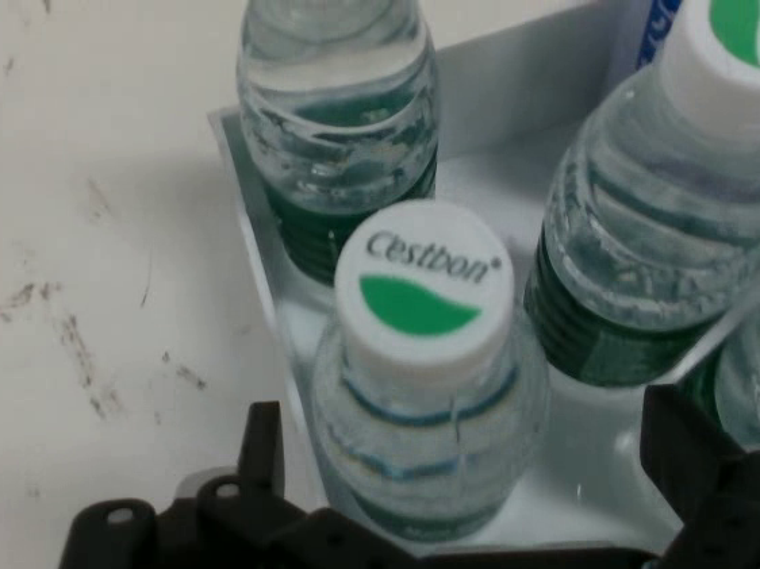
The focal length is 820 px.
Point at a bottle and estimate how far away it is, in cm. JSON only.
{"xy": [337, 93], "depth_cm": 21.1}
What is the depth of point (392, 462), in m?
0.182
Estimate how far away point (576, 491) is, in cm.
30.4
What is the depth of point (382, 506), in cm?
21.1
